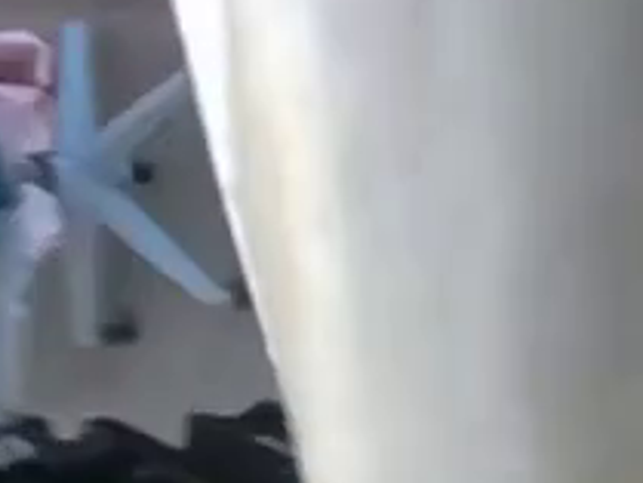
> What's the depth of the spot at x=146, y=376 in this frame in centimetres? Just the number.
201
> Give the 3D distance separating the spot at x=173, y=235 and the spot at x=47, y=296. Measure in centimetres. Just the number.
48
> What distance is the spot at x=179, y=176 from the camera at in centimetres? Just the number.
183
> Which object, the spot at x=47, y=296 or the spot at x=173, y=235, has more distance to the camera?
spot at x=47, y=296
